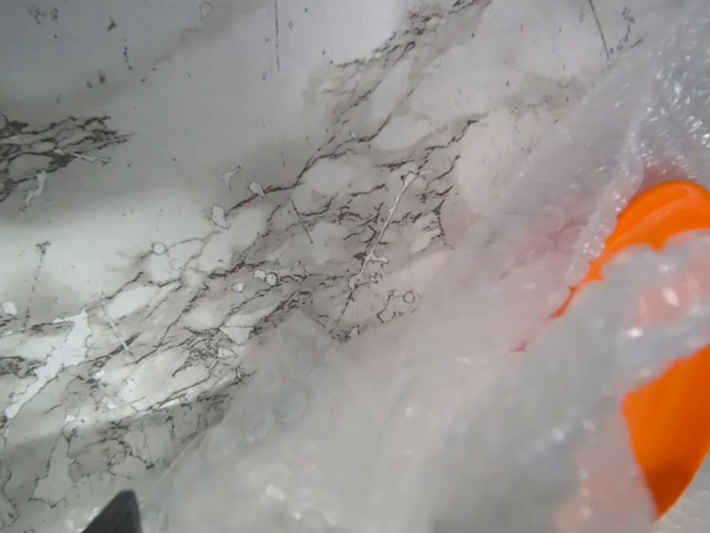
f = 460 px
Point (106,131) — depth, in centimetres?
Estimated at 16.1 centimetres.
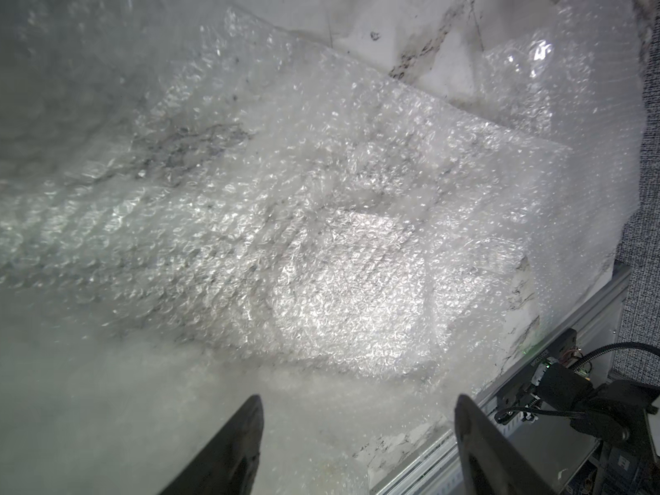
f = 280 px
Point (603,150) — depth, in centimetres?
Estimated at 35.3 centimetres.
